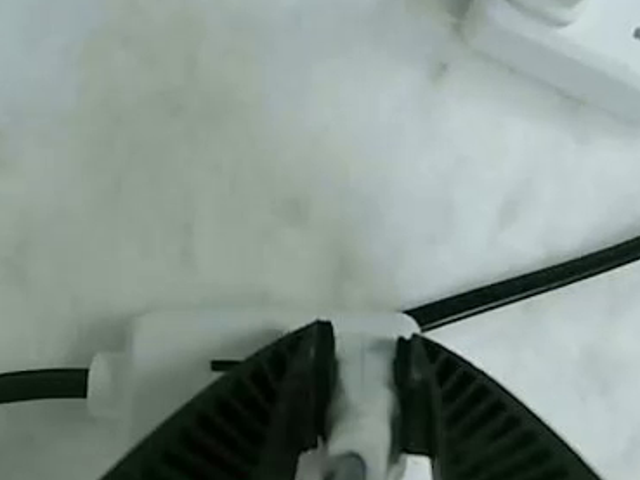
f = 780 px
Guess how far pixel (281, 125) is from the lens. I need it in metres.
0.16 metres
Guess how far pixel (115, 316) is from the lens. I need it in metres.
0.16 metres
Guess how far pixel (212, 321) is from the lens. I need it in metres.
0.15 metres
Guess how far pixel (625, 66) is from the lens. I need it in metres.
0.15 metres
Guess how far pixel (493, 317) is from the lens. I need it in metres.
0.15 metres
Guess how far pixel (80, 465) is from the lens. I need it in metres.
0.16 metres
